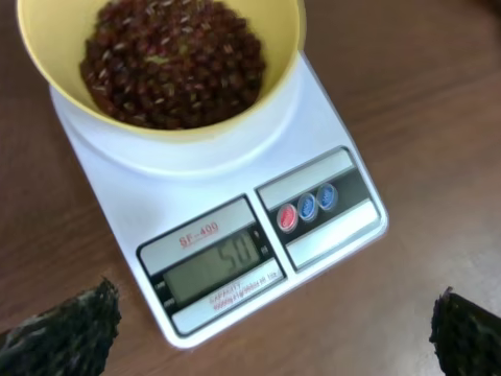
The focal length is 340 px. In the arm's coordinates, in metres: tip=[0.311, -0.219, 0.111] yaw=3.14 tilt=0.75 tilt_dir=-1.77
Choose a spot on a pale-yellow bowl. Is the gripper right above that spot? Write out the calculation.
Pale-yellow bowl: at (42, 56)
Spot straight below the gripper: (246, 295)
Gap right in the image ≈ -0.095 m
Gap up in the image ≈ 0.097 m
Image right, in the arm's axes = (cos(yaw), sin(yaw)) = (cos(3.14), sin(3.14)) = (-1.000, 0.002)
Image up, in the arm's axes = (-sin(yaw), cos(yaw)) = (-0.002, -1.000)
Move = gap right × image right + gap up × image up = -0.095 × (-1.000, 0.002) + 0.097 × (-0.002, -1.000) = (0.095, -0.097) m
New position = tip + move = (0.311, -0.219) + (0.095, -0.097) = (0.406, -0.316) m
Length of the move = √(0.095² + (-0.097)²) = 0.136 m
Lined up (within 0.02 m)? 0.136 ≥ 0.02, so no
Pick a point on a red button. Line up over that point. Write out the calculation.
Red button: at (288, 218)
Spot straight below the gripper: (246, 295)
Gap right in the image ≈ 0.023 m
Gap up in the image ≈ 0.045 m
Image right, in the arm's axes = (cos(yaw), sin(yaw)) = (cos(3.14), sin(3.14)) = (-1.000, 0.002)
Image up, in the arm's axes = (-sin(yaw), cos(yaw)) = (-0.002, -1.000)
Move = gap right × image right + gap up × image up = 0.023 × (-1.000, 0.002) + 0.045 × (-0.002, -1.000) = (-0.023, -0.045) m
New position = tip + move = (0.311, -0.219) + (-0.023, -0.045) = (0.288, -0.264) m
Length of the move = √((-0.023)² + (-0.045)²) = 0.051 m
Lined up before the move (within 0.02 m)? 0.051 ≥ 0.02, so no
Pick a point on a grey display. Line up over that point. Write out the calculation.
Grey display: at (220, 262)
Spot straight below the gripper: (246, 295)
Gap right in the image ≈ -0.016 m
Gap up in the image ≈ 0.019 m
Image right, in the arm's axes = (cos(yaw), sin(yaw)) = (cos(3.14), sin(3.14)) = (-1.000, 0.002)
Image up, in the arm's axes = (-sin(yaw), cos(yaw)) = (-0.002, -1.000)
Move = gap right × image right + gap up × image up = -0.016 × (-1.000, 0.002) + 0.019 × (-0.002, -1.000) = (0.016, -0.019) m
New position = tip + move = (0.311, -0.219) + (0.016, -0.019) = (0.327, -0.238) m
Length of the move = √(0.016² + (-0.019)²) = 0.025 m
Lined up before the move (within 0.02 m)? 0.025 ≥ 0.02, so no
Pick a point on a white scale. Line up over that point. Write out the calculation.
White scale: at (104, 178)
Spot straight below the gripper: (246, 295)
Gap right in the image ≈ -0.082 m
Gap up in the image ≈ 0.062 m
Image right, in the arm's axes = (cos(yaw), sin(yaw)) = (cos(3.14), sin(3.14)) = (-1.000, 0.002)
Image up, in the arm's axes = (-sin(yaw), cos(yaw)) = (-0.002, -1.000)
Move = gap right × image right + gap up × image up = -0.082 × (-1.000, 0.002) + 0.062 × (-0.002, -1.000) = (0.082, -0.062) m
New position = tip + move = (0.311, -0.219) + (0.082, -0.062) = (0.393, -0.281) m
Length of the move = √(0.082² + (-0.062)²) = 0.103 m
Lined up before the move (within 0.02 m)? 0.103 ≥ 0.02, so no
